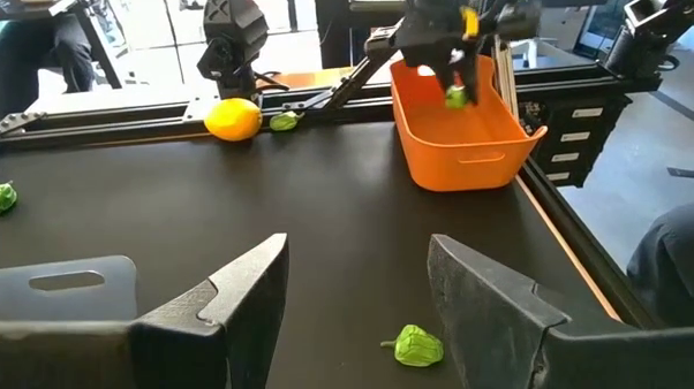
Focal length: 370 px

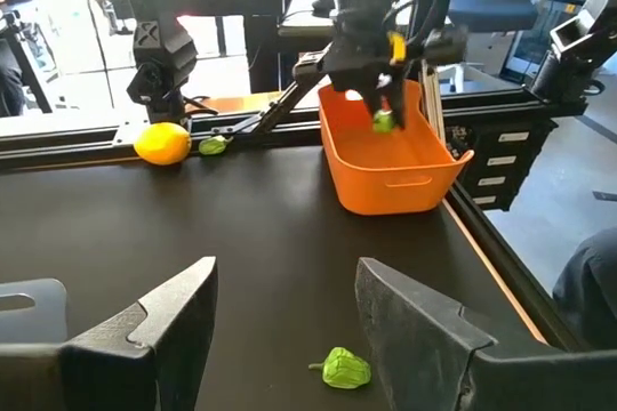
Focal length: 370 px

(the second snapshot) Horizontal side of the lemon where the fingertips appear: right
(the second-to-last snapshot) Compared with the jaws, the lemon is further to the left in the image.
